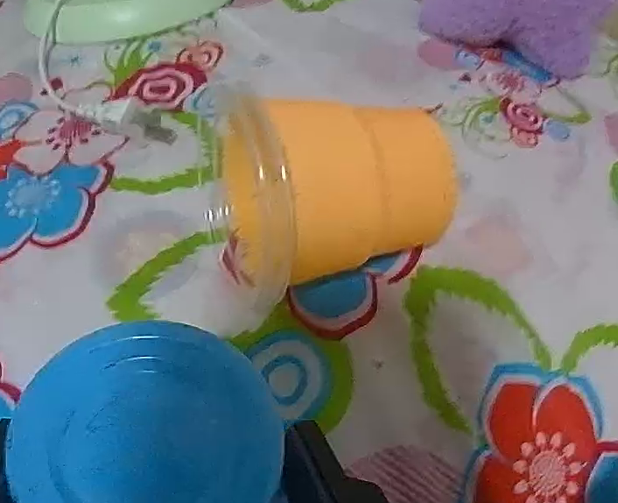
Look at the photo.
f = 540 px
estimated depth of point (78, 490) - 0.08 metres
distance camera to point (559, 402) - 0.18 metres
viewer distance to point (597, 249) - 0.23 metres
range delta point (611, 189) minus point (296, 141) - 0.10 metres
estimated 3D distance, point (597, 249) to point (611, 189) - 0.05 metres
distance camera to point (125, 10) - 0.32 metres
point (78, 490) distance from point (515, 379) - 0.16 metres
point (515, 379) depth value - 0.19 metres
